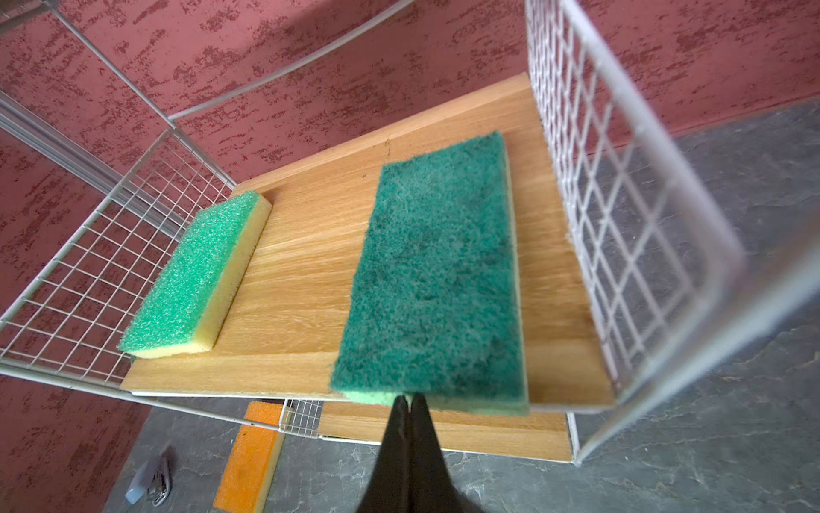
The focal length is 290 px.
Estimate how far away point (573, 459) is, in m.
0.266
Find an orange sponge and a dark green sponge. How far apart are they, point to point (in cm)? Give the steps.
Orange sponge: pixel (257, 446), depth ≈ 38.8 cm
Dark green sponge: pixel (431, 337), depth ≈ 9.8 cm
Offset in the image plane ≈ 30.2 cm
Depth offset = 38.8 - 9.8 = 29.0 cm
Distance = sqrt(offset in the image plane^2 + depth offset^2) = sqrt(30.2^2 + 29.0^2) = 41.9 cm
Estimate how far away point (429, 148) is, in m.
0.195
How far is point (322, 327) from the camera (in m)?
0.150
